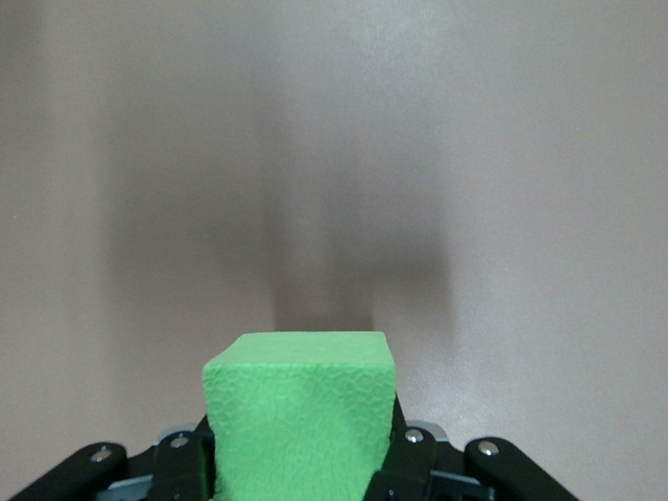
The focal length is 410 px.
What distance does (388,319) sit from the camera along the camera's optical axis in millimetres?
247

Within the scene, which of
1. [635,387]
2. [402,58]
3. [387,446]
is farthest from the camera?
[402,58]

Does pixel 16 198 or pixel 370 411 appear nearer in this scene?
pixel 370 411

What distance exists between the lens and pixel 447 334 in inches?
9.49

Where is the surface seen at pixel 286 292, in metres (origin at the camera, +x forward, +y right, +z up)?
(0.258, -0.032, -0.026)

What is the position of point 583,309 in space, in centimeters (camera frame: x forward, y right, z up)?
(23.1, 14.3, -3.3)

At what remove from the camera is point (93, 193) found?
0.286m

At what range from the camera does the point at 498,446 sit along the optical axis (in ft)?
0.344

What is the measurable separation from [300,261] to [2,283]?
0.221 metres

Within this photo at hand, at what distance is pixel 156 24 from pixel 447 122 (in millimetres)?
222

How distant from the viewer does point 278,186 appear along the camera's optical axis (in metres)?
0.266

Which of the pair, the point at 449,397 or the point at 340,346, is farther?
the point at 449,397

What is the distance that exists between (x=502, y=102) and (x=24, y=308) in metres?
0.354

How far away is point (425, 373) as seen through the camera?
0.241 metres

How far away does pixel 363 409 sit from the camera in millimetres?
119

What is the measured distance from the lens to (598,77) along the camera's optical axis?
0.242 meters

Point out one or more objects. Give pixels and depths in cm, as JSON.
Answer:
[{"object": "green block", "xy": [303, 419], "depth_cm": 11.9}]

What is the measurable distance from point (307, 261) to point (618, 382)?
192mm
